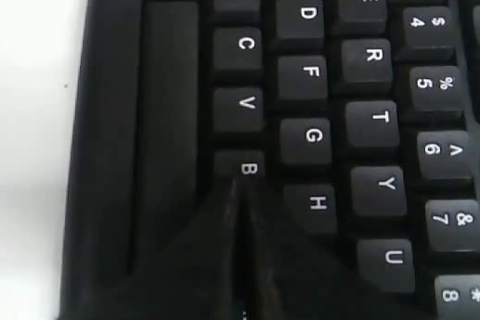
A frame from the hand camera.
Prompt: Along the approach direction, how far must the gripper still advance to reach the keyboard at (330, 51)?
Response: 3.3 cm more.

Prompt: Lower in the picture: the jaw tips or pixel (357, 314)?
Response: In the picture, pixel (357, 314) appears lower than the jaw tips.

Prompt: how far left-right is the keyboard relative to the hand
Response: Roughly 2.7 cm right for the keyboard.

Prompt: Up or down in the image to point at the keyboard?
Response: Move up in the image.

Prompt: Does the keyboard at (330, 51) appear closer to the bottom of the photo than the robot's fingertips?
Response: No.

